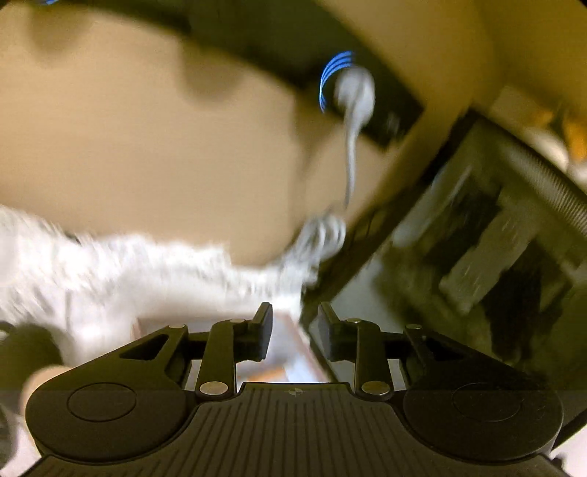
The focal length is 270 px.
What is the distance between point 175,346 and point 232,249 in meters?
0.25

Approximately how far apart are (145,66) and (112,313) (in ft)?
0.77

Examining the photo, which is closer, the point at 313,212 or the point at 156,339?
the point at 156,339

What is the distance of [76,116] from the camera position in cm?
14.7

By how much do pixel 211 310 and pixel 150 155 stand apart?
16.1 centimetres

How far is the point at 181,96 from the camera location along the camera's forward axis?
0.624 feet

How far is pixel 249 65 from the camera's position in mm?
198

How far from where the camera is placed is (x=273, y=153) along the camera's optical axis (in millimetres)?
280

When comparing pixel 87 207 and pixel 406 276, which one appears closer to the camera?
pixel 87 207

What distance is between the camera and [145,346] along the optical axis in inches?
2.97

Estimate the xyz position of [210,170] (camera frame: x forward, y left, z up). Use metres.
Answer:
(0.254, 0.083, 0.072)

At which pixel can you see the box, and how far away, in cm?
(290, 330), 32.9 cm

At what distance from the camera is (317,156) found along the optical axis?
31.1 centimetres

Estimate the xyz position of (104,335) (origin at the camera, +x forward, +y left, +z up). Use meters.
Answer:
(0.219, 0.195, -0.095)

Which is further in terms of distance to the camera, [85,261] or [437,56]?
[437,56]

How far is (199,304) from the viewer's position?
253 millimetres

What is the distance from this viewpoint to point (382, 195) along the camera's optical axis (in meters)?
0.39

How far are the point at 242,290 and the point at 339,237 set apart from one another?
13.6cm
